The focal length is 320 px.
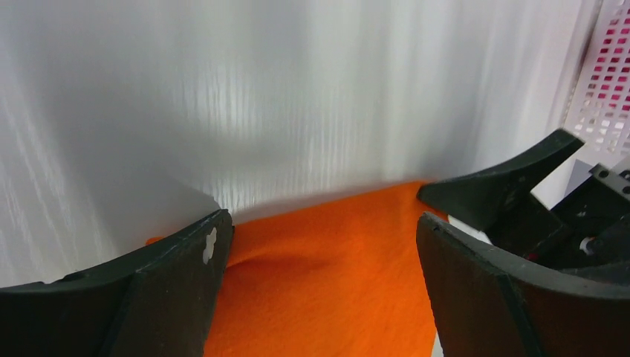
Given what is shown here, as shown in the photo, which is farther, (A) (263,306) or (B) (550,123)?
(B) (550,123)

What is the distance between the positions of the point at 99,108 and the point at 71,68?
0.046 ft

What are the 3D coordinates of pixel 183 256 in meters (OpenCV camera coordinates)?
(-0.043, 0.025, 0.101)

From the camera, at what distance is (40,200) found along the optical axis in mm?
106

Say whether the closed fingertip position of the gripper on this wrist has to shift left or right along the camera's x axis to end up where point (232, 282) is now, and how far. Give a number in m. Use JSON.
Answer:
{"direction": "left", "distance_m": 0.043}

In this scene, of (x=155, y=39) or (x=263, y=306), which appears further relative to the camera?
(x=263, y=306)

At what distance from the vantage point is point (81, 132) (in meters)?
0.107

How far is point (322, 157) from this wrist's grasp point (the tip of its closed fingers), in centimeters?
4.4

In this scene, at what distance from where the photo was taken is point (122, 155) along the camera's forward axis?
0.117m

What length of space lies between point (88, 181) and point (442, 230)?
12.9 cm

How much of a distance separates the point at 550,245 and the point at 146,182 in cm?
26.1

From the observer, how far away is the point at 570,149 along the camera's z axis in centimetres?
23.5

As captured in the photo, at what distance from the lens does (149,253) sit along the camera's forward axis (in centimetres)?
9.4

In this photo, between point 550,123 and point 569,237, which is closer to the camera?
point 569,237

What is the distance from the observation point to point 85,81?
0.104 metres

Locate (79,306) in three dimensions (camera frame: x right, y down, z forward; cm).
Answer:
(-4.5, 2.4, 5.9)

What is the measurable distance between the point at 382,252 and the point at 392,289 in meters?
0.038

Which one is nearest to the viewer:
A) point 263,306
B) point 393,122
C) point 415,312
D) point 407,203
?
point 263,306

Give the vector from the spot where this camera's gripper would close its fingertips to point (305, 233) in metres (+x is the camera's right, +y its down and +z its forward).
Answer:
(-0.008, 0.012, 0.034)

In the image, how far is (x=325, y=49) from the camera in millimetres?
159

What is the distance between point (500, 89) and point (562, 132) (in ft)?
0.236

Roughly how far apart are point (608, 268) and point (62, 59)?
25.3 centimetres

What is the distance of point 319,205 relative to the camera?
0.188 meters

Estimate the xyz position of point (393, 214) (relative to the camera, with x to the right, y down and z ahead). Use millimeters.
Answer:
(53, 26, 233)

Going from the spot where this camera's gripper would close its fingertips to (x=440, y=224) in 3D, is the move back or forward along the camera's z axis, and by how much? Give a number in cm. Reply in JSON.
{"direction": "back", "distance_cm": 2.7}

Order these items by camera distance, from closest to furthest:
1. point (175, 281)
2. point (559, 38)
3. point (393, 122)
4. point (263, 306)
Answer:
point (175, 281)
point (263, 306)
point (393, 122)
point (559, 38)

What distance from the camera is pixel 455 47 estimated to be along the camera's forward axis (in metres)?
0.229
